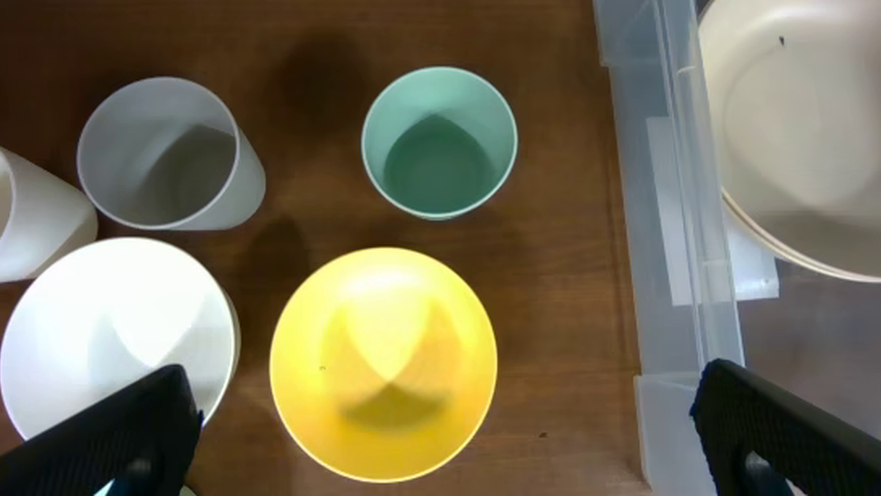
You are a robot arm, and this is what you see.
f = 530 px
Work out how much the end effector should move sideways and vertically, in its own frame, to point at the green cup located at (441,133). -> 0.006 m to the left, then 0.035 m down
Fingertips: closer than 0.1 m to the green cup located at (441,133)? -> No
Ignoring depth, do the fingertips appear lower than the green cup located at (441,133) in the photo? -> Yes
